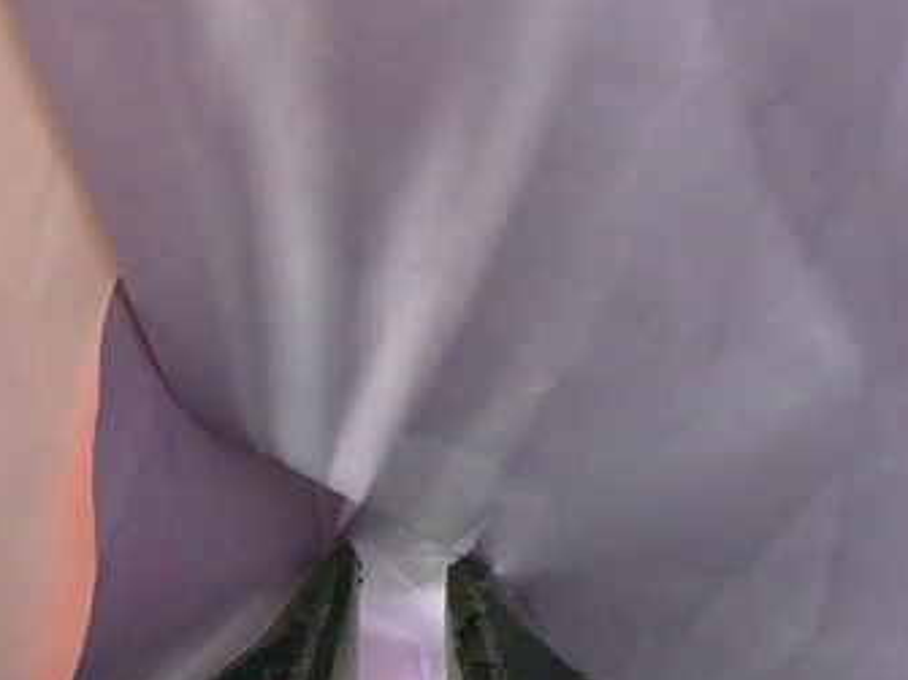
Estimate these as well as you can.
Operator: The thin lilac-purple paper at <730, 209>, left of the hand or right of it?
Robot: right
